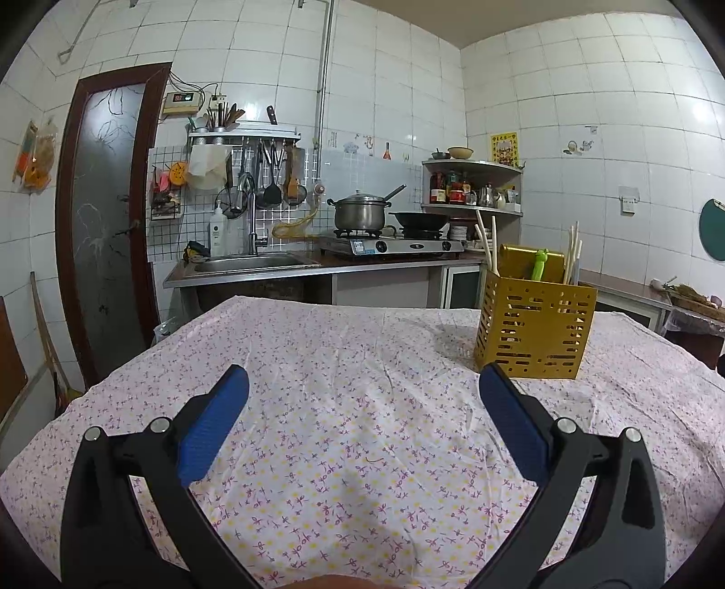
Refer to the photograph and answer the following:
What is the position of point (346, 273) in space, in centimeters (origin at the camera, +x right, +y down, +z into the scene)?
(-6.2, -6.3, 111.6)

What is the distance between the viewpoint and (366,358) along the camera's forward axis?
1.198 feet

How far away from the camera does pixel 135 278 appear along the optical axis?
3.628 feet

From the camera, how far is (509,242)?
1.88 m

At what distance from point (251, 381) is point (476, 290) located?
4.852 ft

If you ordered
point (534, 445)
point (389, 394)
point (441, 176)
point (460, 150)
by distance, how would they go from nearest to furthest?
point (534, 445) < point (389, 394) < point (460, 150) < point (441, 176)

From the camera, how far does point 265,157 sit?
1257mm

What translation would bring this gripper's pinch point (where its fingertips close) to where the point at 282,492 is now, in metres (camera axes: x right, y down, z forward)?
(-0.057, 0.109, 0.024)

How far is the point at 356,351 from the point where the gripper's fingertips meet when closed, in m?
0.26

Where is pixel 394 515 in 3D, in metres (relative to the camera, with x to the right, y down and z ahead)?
(0.022, 0.151, 0.140)

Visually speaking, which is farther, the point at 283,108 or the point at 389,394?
the point at 283,108

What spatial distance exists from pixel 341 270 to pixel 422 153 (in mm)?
1331

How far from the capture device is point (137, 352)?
1192 mm

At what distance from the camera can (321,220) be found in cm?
157.5

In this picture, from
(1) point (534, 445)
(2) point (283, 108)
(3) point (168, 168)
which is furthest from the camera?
(2) point (283, 108)

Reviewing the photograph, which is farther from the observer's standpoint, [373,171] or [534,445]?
[373,171]

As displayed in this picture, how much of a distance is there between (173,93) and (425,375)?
1651 mm

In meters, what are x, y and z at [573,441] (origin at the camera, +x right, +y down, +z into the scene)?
(0.059, 0.042, 0.052)

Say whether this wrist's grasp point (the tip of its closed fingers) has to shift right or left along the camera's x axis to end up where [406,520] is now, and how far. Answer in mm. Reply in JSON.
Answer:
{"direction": "right", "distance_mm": 29}

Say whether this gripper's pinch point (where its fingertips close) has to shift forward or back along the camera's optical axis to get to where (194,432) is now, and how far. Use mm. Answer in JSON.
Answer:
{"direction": "back", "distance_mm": 68}

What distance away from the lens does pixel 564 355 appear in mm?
294

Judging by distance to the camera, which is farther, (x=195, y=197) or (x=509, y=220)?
(x=509, y=220)

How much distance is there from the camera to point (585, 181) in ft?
4.17

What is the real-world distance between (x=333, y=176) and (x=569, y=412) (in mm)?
1593

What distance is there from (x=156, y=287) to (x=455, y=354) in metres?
1.45

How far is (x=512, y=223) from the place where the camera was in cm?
183.2

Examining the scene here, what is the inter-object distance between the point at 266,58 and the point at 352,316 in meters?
1.63
